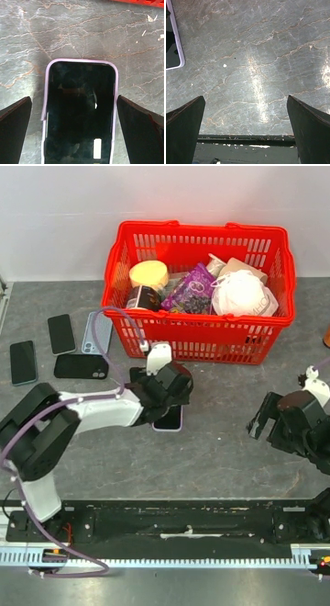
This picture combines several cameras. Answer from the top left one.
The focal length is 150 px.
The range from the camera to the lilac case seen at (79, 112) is 0.154m.
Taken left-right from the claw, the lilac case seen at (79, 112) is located 0.005m right.
